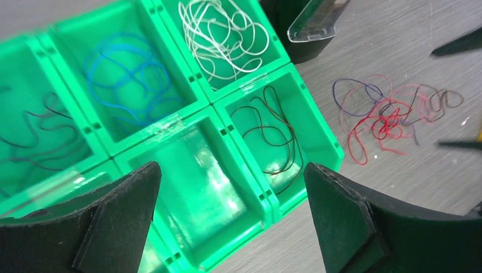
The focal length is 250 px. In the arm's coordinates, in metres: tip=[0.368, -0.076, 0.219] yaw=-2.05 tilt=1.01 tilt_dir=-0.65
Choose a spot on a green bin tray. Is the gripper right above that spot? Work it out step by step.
Green bin tray: pixel (213, 212)
Going straight down, the gripper lands at: (200, 166)
Gap right in the picture ≈ 0.019 m
Gap up in the picture ≈ -0.065 m
Picture right, in the arm's axes = (cos(yaw), sin(yaw)) = (cos(-2.05), sin(-2.05)) = (-0.461, -0.887)
Picture up, in the arm's axes = (-sin(yaw), cos(yaw)) = (0.887, -0.461)
Move = gap right × picture right + gap up × picture up = 0.019 × (-0.461, -0.887) + (-0.065) × (0.887, -0.461) = (-0.066, 0.013) m
New position = tip + move = (0.368, -0.076) + (-0.066, 0.013) = (0.302, -0.063) m
Distance to move = √((-0.066)² + 0.013²) = 0.067 m
Lined up (within 0.02 m)? 0.067 ≥ 0.02, so no
